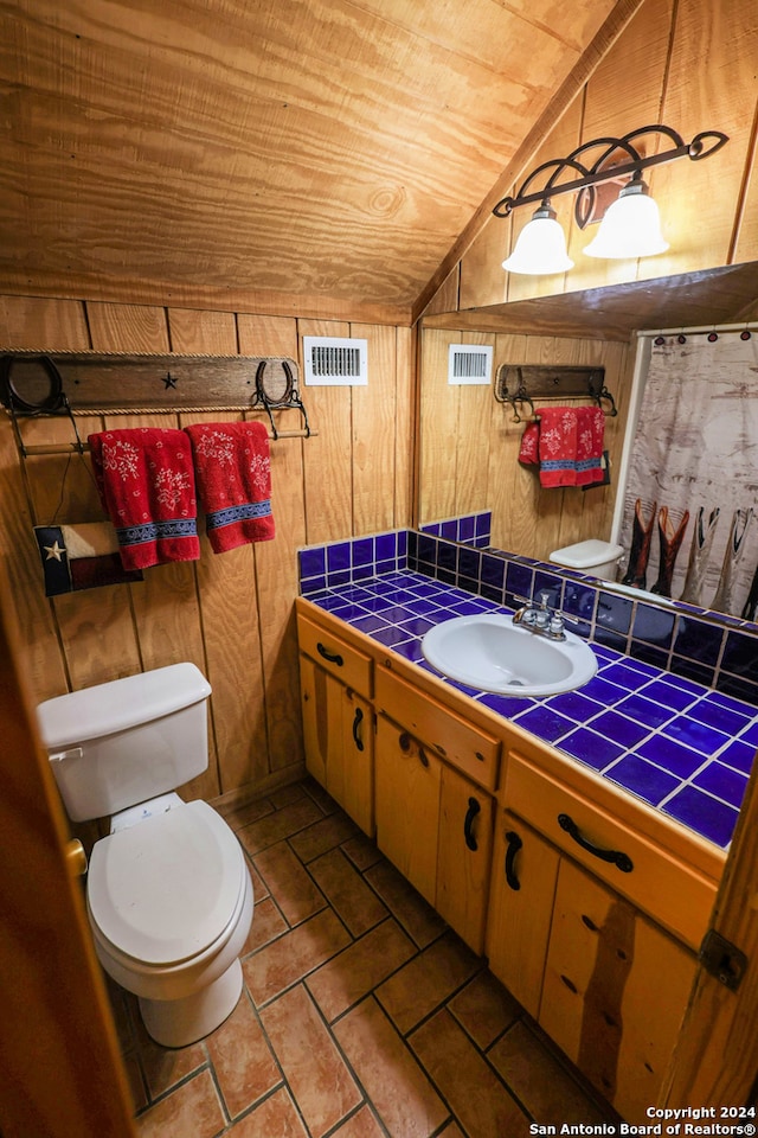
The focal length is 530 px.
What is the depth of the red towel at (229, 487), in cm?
159.0
